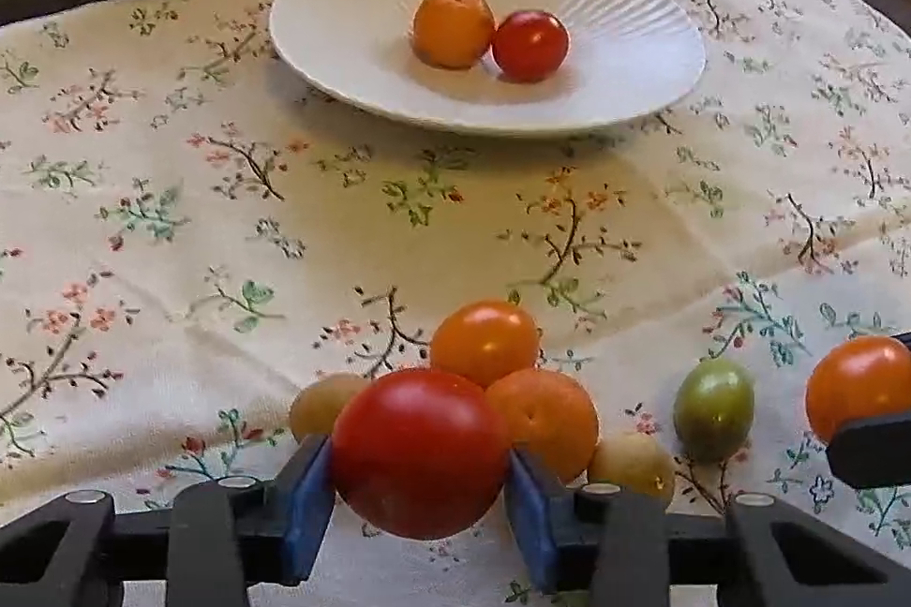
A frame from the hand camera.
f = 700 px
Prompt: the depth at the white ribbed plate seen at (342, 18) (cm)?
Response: 34 centimetres

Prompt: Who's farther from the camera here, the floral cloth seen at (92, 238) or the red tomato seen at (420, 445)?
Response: The floral cloth

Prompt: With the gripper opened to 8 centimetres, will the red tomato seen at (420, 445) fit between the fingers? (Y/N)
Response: Y

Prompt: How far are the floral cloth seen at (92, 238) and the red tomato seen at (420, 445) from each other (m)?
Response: 0.19 metres

